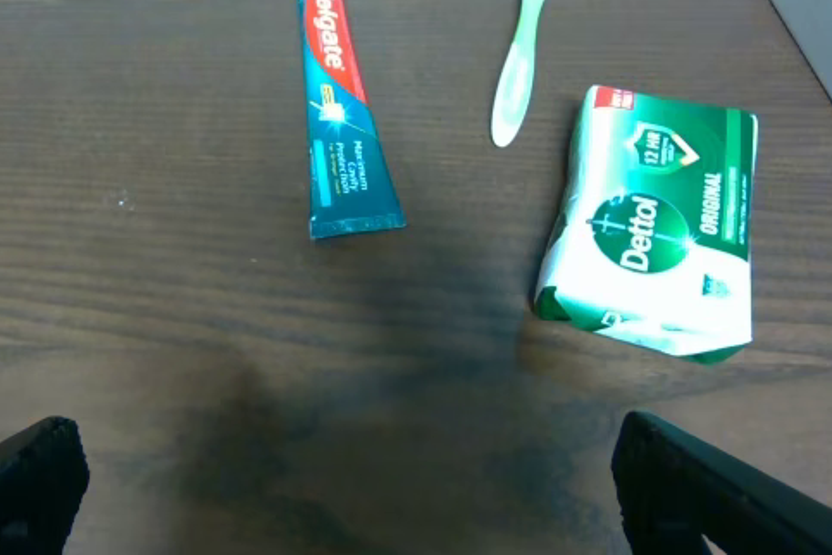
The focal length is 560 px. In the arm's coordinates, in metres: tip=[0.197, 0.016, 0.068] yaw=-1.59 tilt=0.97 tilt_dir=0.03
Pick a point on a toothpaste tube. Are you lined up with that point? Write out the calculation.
Toothpaste tube: at (355, 204)
Where the gripper would land if it went straight down: (348, 493)
Error right in the image ≈ 0.003 m
Error up in the image ≈ 0.095 m
Image right, in the arm's axes = (cos(yaw), sin(yaw)) = (cos(-1.59), sin(-1.59)) = (-0.019, -1.000)
Image up, in the arm's axes = (-sin(yaw), cos(yaw)) = (1.000, -0.019)
Move = error right × image right + error up × image up = 0.003 × (-0.019, -1.000) + 0.095 × (1.000, -0.019) = (0.095, -0.005) m
New position = tip + move = (0.197, 0.016) + (0.095, -0.005) = (0.292, 0.011) m
Length of the move = √(0.095² + (-0.005)²) = 0.095 m
Lined up (within 0.02 m)? 0.095 ≥ 0.02, so no
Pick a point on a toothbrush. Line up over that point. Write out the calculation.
Toothbrush: at (515, 80)
Where the gripper would land if it went straight down: (348, 493)
Error right in the image ≈ 0.069 m
Error up in the image ≈ 0.153 m
Image right, in the arm's axes = (cos(yaw), sin(yaw)) = (cos(-1.59), sin(-1.59)) = (-0.019, -1.000)
Image up, in the arm's axes = (-sin(yaw), cos(yaw)) = (1.000, -0.019)
Move = error right × image right + error up × image up = 0.069 × (-0.019, -1.000) + 0.153 × (1.000, -0.019) = (0.152, -0.072) m
New position = tip + move = (0.197, 0.016) + (0.152, -0.072) = (0.349, -0.056) m
Length of the move = √(0.152² + (-0.072)²) = 0.168 m
Already lined up (within 0.02 m)? 0.168 ≥ 0.02, so no
